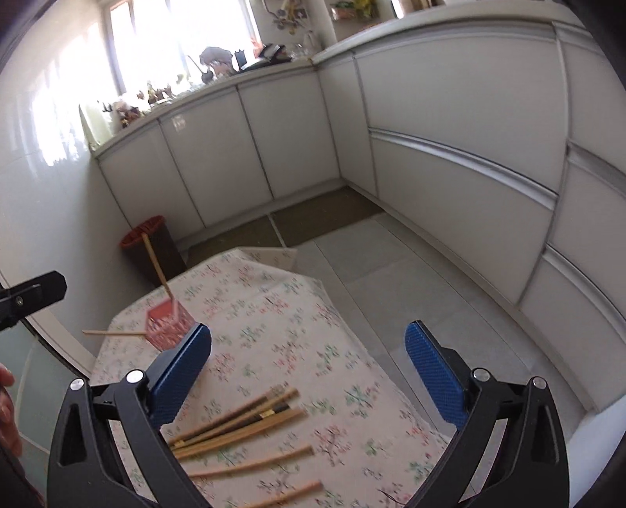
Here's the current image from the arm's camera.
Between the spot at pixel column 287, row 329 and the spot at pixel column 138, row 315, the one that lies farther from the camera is the spot at pixel column 138, row 315.
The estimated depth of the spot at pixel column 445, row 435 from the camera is 14.5 inches.
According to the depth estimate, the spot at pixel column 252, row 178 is 46.5 inches from the camera.
